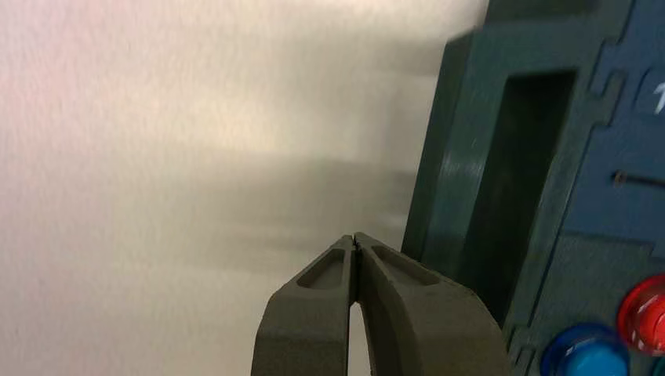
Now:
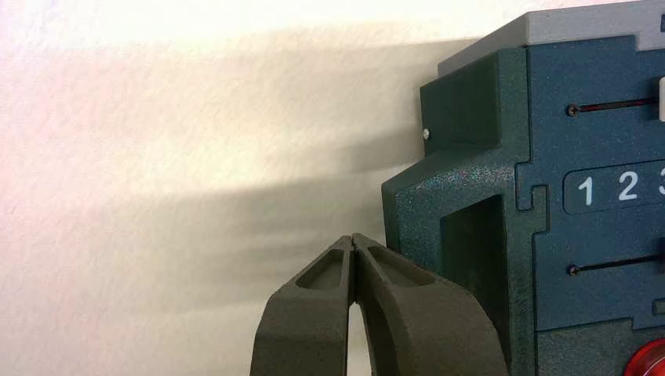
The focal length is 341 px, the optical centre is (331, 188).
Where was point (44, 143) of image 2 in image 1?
out of view
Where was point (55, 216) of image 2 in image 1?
out of view
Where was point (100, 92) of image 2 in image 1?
out of view
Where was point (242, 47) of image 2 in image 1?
out of view
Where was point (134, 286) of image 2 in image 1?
[341, 39]
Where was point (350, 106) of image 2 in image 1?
out of view
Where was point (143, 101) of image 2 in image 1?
out of view
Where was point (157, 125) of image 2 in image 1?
out of view
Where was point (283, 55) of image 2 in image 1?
out of view
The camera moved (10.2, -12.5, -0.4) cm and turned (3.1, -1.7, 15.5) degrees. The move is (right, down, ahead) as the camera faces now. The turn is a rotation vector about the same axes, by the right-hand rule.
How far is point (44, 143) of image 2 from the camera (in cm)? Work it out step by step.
Match in image 1: out of view, so can't triangulate
Estimated depth ~ 17.7 cm
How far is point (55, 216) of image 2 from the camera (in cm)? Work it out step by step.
Match in image 1: out of view, so can't triangulate
Estimated depth ~ 18.2 cm
